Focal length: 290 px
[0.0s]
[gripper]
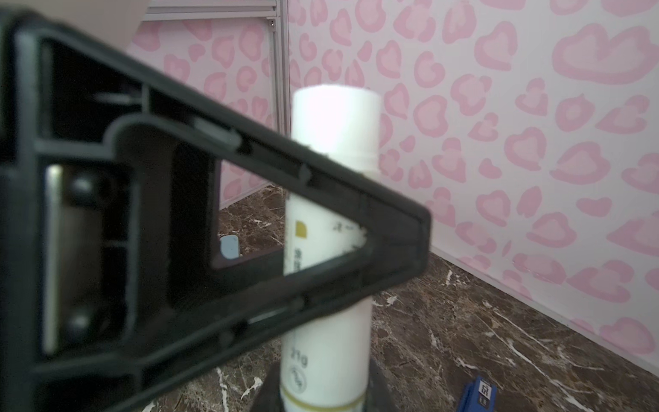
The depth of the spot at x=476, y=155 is 516 mm.
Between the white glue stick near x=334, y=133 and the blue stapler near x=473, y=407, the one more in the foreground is the white glue stick.
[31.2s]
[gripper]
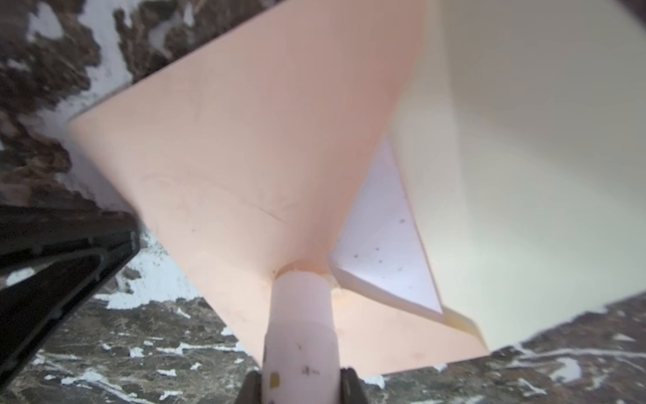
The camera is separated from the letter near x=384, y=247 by 112 mm.
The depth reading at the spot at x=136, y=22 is 74 mm.
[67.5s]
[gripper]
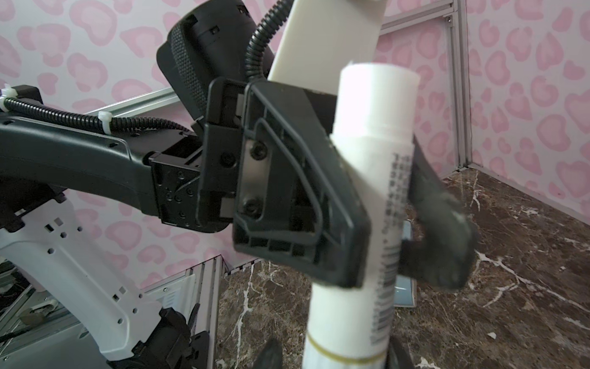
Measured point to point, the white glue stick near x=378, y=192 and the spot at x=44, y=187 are 408 mm apart.
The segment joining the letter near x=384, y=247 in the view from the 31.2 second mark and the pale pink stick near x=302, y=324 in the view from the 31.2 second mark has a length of 40 mm.
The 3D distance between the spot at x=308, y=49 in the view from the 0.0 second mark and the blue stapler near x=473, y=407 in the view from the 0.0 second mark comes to 680 mm.
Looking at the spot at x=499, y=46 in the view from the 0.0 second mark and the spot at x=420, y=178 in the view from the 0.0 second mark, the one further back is the spot at x=420, y=178 in the view from the 0.0 second mark.
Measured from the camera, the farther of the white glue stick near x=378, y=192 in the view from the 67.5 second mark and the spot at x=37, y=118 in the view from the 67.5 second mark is the spot at x=37, y=118 in the view from the 67.5 second mark.
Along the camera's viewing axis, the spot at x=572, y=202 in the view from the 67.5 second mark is 517 mm out.
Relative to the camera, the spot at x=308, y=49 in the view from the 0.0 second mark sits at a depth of 661 mm.
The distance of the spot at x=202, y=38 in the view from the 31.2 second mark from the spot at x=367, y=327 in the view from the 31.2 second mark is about 122 mm.
